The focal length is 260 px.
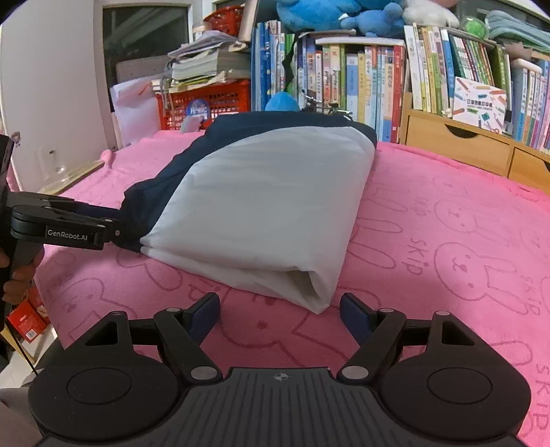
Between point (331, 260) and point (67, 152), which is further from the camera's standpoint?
point (67, 152)

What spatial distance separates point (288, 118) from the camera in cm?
32.1

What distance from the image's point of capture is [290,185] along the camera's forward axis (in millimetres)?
210

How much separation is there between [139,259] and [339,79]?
52.8 centimetres

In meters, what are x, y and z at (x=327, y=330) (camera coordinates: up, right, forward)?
(-0.057, 0.029, 0.150)

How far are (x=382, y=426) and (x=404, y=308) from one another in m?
0.137

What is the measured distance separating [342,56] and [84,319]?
61.9 centimetres

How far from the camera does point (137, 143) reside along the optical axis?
0.641 metres

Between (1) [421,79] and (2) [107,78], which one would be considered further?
(2) [107,78]

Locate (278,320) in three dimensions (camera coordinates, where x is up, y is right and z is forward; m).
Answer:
(-0.053, -0.001, 0.158)

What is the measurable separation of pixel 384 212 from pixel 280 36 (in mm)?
484

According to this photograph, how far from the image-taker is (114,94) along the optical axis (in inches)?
21.63

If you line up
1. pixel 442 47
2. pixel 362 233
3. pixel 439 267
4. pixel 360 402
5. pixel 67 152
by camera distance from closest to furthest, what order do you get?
pixel 360 402
pixel 439 267
pixel 362 233
pixel 442 47
pixel 67 152

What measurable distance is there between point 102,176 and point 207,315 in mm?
469

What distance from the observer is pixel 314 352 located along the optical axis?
138 mm

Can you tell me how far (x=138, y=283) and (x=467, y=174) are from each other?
0.513m

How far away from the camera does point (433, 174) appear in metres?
0.359

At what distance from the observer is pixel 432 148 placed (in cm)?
42.3

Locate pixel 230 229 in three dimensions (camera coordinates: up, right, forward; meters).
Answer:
(0.006, -0.037, 0.185)

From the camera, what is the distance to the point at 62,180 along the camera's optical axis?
412mm

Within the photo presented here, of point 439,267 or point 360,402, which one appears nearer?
point 360,402

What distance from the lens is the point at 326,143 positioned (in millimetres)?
274

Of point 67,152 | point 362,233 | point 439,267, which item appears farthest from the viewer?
point 67,152
